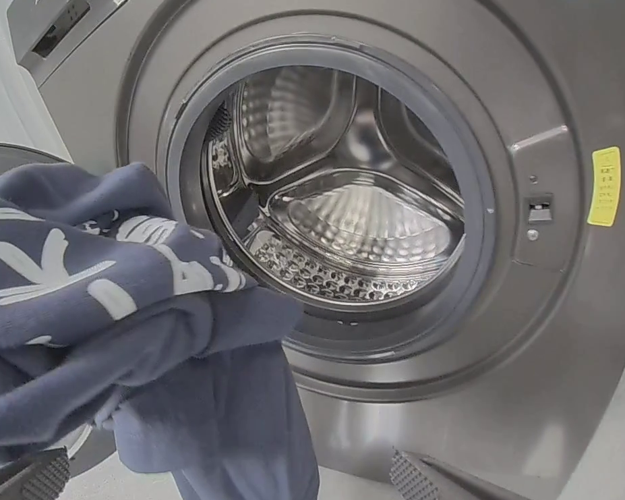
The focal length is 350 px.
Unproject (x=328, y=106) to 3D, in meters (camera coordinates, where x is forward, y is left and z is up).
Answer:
(0.537, -0.031, 0.221)

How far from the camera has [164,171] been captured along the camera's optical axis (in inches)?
13.51

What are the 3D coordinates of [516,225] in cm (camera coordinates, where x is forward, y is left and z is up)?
(25.7, -15.5, 2.0)

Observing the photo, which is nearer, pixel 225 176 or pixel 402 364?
pixel 402 364

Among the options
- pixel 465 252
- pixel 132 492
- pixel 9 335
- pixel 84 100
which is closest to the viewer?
pixel 9 335

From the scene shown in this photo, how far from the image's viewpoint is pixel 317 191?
639mm

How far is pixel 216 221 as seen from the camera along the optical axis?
43.4cm

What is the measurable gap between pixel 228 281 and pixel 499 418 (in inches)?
14.21

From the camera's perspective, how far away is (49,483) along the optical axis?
0.213ft

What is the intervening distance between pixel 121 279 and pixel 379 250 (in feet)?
1.849

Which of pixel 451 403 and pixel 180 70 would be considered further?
pixel 451 403

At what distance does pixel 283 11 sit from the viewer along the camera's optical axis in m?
0.235

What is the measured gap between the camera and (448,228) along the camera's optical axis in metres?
0.585

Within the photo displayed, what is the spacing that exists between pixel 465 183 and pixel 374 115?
30.5cm

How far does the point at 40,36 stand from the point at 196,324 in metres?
0.398

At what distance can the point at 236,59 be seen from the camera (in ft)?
0.853

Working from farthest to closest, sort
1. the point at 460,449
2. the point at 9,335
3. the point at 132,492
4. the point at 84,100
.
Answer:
the point at 132,492, the point at 460,449, the point at 84,100, the point at 9,335

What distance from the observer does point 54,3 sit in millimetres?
254

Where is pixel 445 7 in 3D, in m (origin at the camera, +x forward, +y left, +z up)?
(0.200, -0.090, 0.151)

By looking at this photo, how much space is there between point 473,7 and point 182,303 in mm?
238

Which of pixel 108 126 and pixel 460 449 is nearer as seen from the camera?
pixel 108 126

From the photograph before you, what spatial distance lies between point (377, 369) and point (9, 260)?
365 millimetres

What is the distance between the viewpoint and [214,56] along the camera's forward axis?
26.9cm
